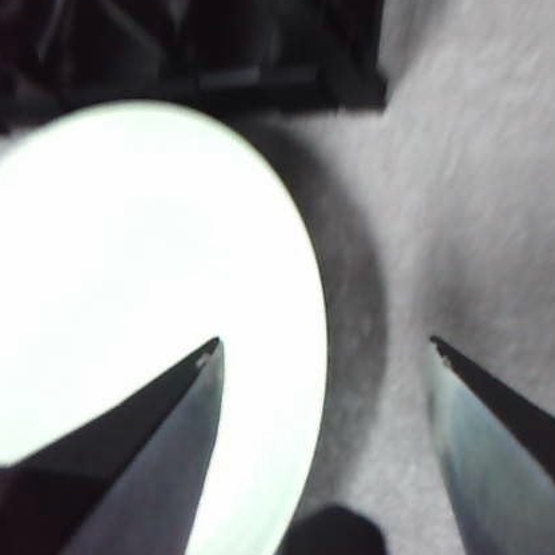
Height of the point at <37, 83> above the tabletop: 4 cm
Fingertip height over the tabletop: 7 cm
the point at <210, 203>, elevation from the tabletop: 0 cm
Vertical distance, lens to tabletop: 19 cm
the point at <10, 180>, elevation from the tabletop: 2 cm
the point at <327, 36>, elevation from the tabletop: 5 cm
